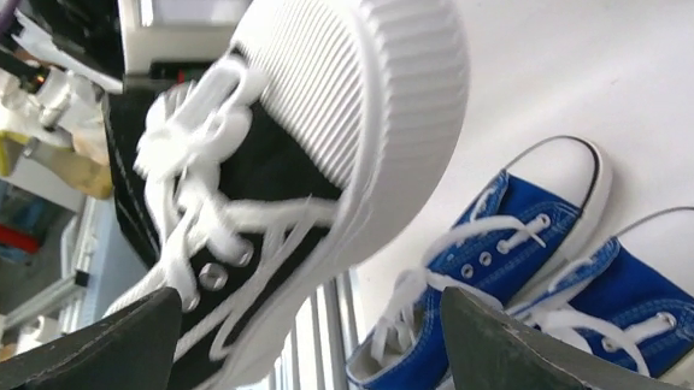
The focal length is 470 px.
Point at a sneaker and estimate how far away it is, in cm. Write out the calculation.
Position in the image: (536, 213)
Edges: (364, 387), (600, 151)
Apparent size = sqrt((600 - 364)^2 + (387 - 151)^2) = 334 px
Actual size: about 24.0 cm
Distance = focal length * actual size / apparent size = 470 * 24.0 / 334 = 33.8 cm
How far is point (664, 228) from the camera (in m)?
0.288
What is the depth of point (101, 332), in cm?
10.0
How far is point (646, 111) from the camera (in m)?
0.361
